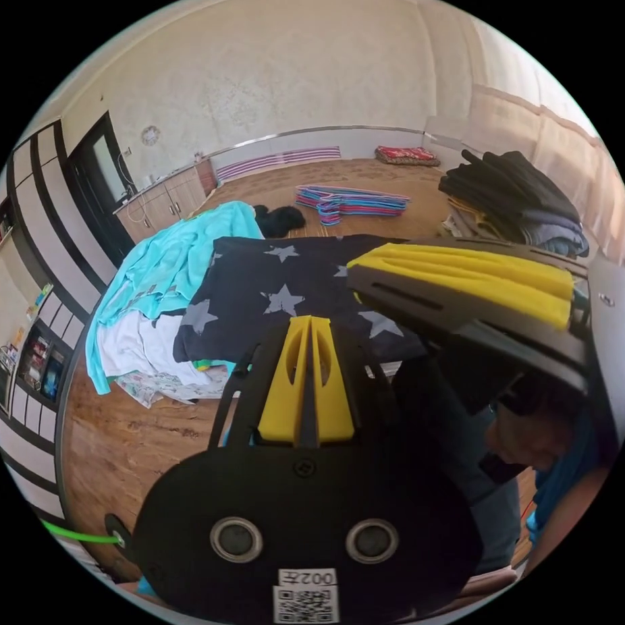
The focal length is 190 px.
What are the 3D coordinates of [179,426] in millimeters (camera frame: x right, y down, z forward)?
(-691, 587, 736)

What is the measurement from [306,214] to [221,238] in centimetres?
37.1

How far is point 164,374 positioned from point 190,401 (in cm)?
48.9

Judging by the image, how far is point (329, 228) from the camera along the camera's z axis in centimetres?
58.9

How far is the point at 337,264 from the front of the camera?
404 millimetres

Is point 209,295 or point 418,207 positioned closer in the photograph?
point 209,295

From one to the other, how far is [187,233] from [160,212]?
4.869 feet

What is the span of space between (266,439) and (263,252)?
0.432m

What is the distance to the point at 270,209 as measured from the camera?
0.794 m

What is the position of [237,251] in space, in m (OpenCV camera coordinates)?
(-0.179, -0.146, 0.422)

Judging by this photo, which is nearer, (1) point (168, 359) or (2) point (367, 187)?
(1) point (168, 359)

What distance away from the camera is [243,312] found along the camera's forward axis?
0.329 meters

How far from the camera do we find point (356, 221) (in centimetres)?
61.0

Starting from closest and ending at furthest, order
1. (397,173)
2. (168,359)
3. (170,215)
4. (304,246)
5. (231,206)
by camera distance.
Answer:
(168,359), (304,246), (231,206), (397,173), (170,215)

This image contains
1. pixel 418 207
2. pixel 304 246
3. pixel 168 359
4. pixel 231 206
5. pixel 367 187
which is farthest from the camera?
pixel 367 187

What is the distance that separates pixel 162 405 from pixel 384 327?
3.983ft

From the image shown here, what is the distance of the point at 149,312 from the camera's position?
0.354 m

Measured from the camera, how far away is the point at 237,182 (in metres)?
1.457

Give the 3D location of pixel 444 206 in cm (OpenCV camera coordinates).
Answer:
(61.6, -49.9, 68.9)

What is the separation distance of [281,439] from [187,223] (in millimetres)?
799

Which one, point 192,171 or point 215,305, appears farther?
point 192,171

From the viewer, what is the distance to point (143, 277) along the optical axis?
1.534 feet

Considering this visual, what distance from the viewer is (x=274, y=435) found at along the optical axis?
5.9 centimetres
